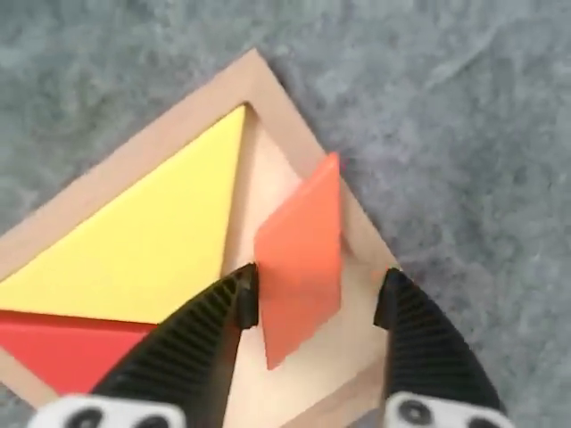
the yellow triangle at pixel x=153, y=242 distance from lens (inches):
4.8
camera-to-surface at x=224, y=194 distance (inches):
4.7
the surface at x=330, y=60 camera depth (inches):
4.9
the red triangle at pixel x=62, y=347 distance from viewpoint (inches):
4.9
est. distance the yellow triangle at pixel x=153, y=242 to the red triangle at pixel x=62, y=347 (inches):
1.7
